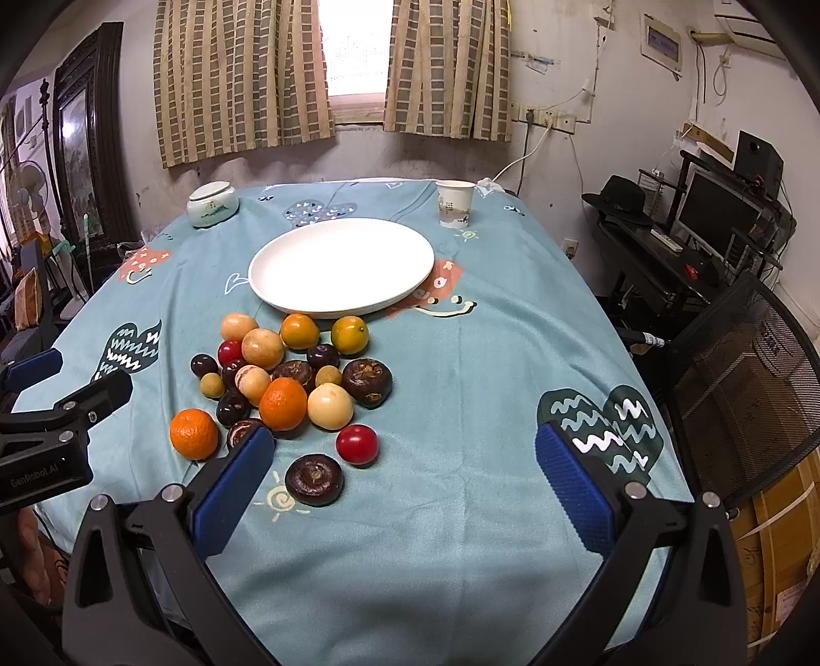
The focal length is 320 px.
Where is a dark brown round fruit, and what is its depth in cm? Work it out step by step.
Position in the image: (365, 378)
Edges: (347, 364), (387, 396)
Size in pixels = sqrt((387 - 347)^2 + (396 - 364)^2) = 51 px
Real size: about 4.6 cm
Distance = focal length * real size / size in pixels = 320 * 4.6 / 51 = 28.9 cm
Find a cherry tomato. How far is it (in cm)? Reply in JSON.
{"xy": [357, 442], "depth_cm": 22.4}
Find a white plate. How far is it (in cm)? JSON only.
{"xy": [331, 269], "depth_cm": 44.0}
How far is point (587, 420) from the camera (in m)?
0.240
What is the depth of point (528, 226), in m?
0.561
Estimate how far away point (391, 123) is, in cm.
95.2
